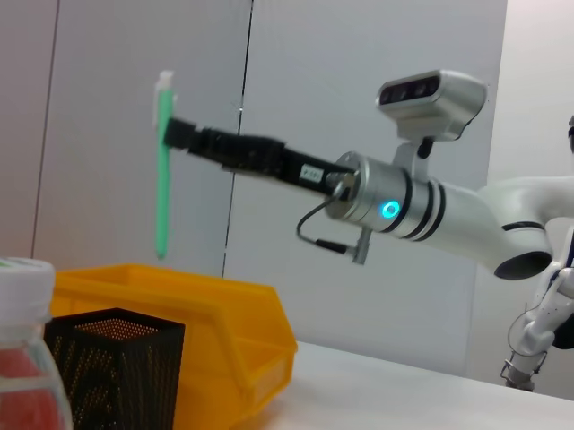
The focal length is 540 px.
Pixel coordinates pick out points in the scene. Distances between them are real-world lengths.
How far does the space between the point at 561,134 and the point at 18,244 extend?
2.398m

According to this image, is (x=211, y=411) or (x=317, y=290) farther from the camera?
(x=317, y=290)

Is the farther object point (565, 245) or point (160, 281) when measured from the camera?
point (565, 245)

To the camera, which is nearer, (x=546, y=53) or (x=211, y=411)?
(x=211, y=411)

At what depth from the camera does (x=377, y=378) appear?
0.717 m

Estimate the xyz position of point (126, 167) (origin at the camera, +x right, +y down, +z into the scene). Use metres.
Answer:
(-0.192, -0.062, 0.681)

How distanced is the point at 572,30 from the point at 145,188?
2.334 m

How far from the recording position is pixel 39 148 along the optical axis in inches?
22.00

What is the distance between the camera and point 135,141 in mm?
693

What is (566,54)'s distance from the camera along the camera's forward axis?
2391mm

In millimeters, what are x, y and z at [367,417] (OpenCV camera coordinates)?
(90, 209, 573)

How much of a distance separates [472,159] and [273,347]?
0.433 metres

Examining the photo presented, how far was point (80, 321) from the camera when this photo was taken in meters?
0.422

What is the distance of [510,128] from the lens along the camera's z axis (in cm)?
244.9

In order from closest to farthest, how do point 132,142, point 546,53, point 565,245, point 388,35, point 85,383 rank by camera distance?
point 85,383 < point 132,142 < point 388,35 < point 565,245 < point 546,53

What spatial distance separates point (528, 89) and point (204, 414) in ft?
7.845

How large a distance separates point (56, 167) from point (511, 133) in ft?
7.468

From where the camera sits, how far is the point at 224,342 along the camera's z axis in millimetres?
461

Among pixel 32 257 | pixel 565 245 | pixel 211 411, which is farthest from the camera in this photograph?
pixel 565 245

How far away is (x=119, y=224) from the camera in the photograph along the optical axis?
0.681m

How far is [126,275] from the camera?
2.066ft

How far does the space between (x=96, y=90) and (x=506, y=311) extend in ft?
7.139

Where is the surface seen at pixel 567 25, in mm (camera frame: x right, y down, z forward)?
(1241, -837, 2390)
